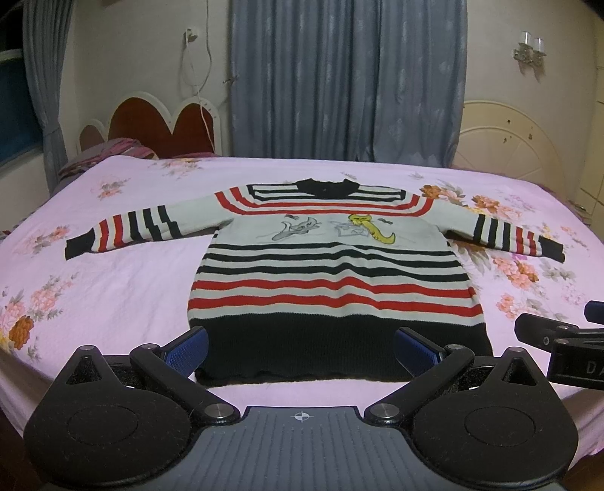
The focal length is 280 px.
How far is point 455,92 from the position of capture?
1.446 metres

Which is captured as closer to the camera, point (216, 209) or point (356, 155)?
point (216, 209)

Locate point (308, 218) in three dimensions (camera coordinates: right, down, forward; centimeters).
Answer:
(1.3, -8.2, 55.2)

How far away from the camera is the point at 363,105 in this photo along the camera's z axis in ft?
5.286

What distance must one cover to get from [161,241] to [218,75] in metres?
1.711

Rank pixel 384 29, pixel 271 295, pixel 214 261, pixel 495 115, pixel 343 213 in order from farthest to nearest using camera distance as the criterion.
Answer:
1. pixel 495 115
2. pixel 384 29
3. pixel 343 213
4. pixel 214 261
5. pixel 271 295

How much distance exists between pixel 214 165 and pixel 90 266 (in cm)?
54.9

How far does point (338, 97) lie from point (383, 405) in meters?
1.935

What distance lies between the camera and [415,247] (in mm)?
475

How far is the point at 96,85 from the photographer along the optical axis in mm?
1541

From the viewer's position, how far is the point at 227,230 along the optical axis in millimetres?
507

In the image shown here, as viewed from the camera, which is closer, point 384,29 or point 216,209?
point 216,209

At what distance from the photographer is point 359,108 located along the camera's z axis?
1.619 metres

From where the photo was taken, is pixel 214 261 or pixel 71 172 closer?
pixel 214 261

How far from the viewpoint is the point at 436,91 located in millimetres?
1490

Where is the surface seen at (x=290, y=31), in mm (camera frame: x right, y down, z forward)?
(-67, -1464, 1373)

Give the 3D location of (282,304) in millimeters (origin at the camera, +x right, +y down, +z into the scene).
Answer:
(-24, 56, 355)

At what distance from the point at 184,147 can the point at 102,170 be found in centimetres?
119.2

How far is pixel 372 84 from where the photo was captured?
5.027ft

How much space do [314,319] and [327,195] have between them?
0.392 m

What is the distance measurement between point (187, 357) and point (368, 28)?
199.5cm

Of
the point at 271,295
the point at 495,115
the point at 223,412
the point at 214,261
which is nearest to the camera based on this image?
the point at 223,412

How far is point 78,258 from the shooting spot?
41.5cm
